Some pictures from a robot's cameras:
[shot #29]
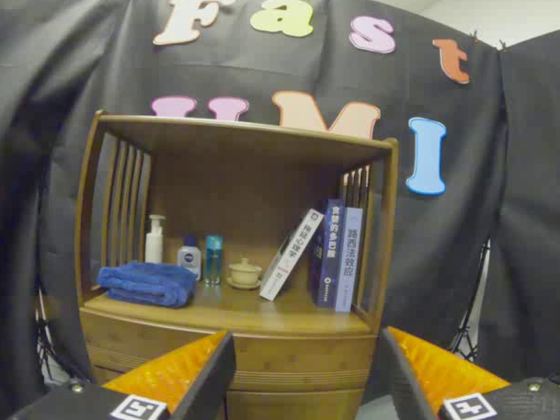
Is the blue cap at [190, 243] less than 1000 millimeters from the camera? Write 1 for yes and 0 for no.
1
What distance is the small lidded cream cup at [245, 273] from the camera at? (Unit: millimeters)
713
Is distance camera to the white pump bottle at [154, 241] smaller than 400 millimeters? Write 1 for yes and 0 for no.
0
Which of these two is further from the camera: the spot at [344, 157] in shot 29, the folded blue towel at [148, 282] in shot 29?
spot at [344, 157] in shot 29
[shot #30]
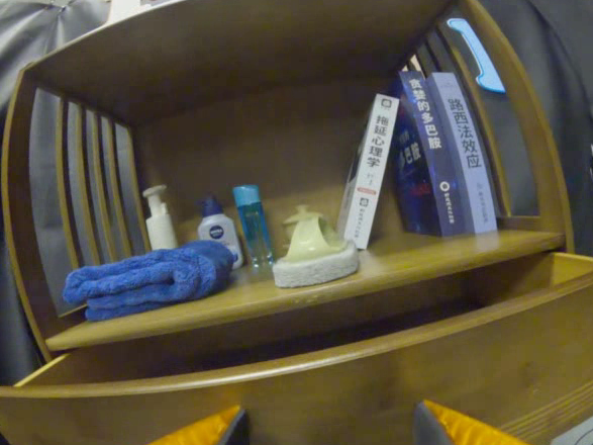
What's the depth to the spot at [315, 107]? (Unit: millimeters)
617
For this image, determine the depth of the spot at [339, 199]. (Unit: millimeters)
607
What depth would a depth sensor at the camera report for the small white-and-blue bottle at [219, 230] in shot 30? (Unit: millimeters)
538
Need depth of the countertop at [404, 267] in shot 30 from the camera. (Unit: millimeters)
258
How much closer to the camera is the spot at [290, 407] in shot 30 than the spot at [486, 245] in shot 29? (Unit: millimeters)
846
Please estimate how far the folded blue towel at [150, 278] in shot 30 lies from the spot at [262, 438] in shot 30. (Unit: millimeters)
219
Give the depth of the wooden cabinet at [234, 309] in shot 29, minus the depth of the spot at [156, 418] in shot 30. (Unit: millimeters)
445
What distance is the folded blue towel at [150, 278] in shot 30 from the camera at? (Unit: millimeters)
297
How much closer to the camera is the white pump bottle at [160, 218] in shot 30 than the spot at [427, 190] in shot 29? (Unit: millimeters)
385
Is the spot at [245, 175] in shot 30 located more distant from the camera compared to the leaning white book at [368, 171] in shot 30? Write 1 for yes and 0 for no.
1
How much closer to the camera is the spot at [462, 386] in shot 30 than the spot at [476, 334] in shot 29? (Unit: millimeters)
823
